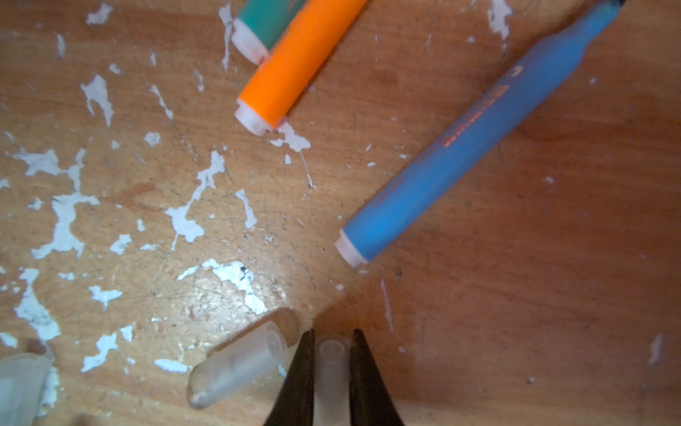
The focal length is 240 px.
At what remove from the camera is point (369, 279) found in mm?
96

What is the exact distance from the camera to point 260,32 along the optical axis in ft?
0.264

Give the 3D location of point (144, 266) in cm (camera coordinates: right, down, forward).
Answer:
(-8.0, 2.4, 10.1)

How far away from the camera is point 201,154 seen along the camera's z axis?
0.097m

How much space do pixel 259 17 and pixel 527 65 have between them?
9.0 cm

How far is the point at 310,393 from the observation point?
0.070 metres

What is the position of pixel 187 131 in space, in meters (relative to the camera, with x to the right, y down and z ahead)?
(-0.059, -0.028, 0.097)

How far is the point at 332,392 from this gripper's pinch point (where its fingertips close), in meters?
0.016

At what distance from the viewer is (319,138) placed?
94 mm

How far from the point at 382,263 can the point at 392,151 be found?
42 mm

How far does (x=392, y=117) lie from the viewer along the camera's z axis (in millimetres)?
92

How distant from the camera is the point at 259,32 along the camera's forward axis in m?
0.080

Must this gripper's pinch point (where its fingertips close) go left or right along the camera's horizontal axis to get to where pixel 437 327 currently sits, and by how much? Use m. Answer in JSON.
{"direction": "right", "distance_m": 0.043}

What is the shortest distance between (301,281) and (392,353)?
46 millimetres

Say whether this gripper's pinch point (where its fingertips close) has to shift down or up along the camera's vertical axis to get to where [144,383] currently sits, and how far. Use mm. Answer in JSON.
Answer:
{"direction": "down", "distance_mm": 22}

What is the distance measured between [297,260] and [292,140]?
45 millimetres

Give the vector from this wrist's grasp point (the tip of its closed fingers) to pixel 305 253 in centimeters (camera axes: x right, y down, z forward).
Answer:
(-1.0, -3.2, 0.3)

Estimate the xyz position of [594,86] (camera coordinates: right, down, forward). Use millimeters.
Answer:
(96, -41, 87)

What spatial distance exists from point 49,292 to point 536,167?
207 millimetres

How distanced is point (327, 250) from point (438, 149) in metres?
0.054

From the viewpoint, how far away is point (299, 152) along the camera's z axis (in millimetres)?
95

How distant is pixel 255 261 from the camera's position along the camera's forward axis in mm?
98
